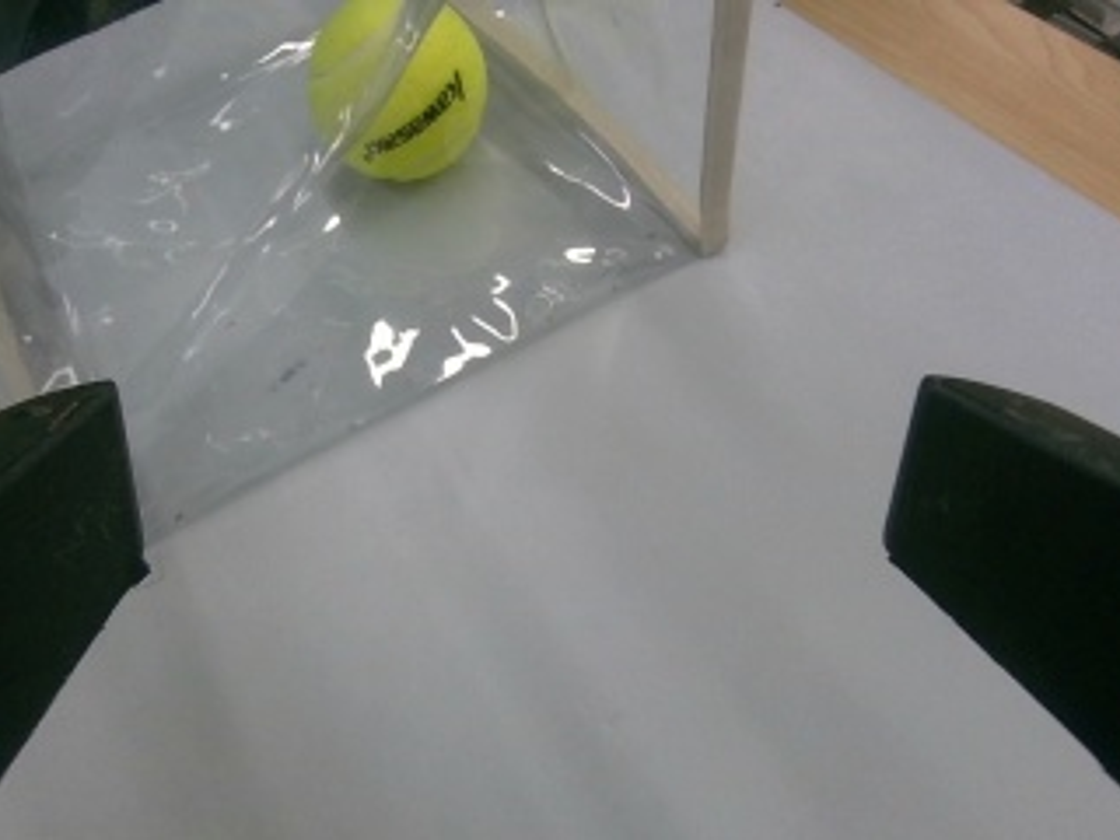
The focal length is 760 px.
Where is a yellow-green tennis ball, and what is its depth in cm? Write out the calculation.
Location: (418, 131)
Edges: (309, 91), (484, 91)
Span in pixels = 484 − 309 = 175 px
Actual span ≈ 6.6 cm
Distance = focal length × actual span ÷ span in pixels = 760 × 6.6 ÷ 175 = 28.7 cm
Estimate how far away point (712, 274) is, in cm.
27.7
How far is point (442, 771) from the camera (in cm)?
20.8
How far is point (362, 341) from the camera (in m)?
0.278
